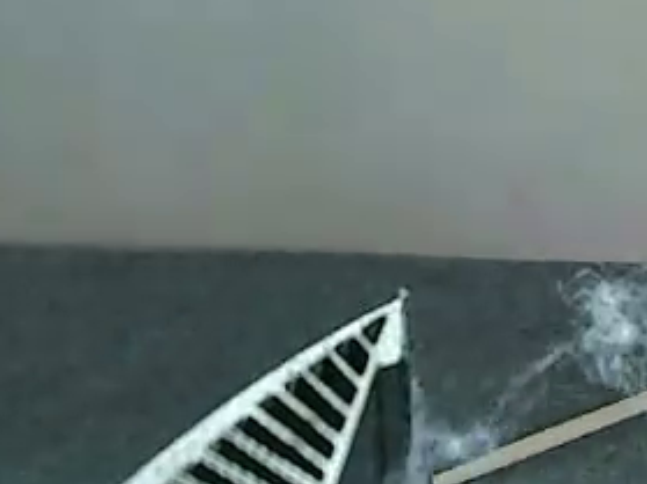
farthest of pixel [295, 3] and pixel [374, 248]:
pixel [374, 248]
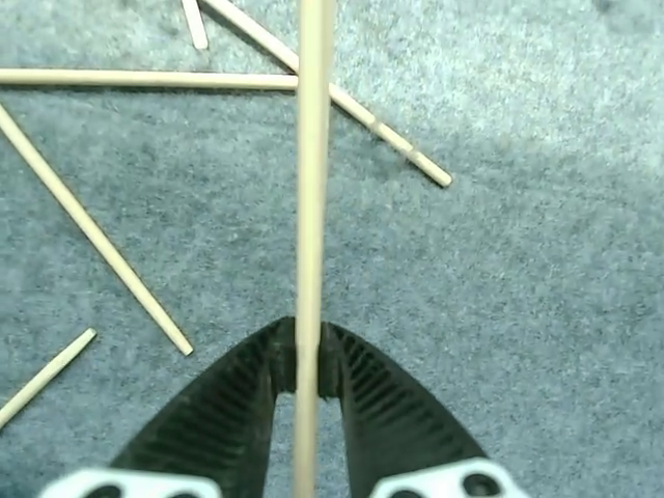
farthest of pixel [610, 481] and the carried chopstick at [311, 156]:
pixel [610, 481]
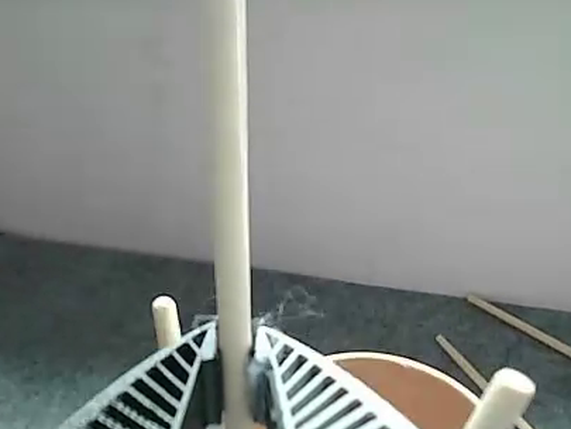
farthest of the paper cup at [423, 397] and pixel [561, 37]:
pixel [561, 37]
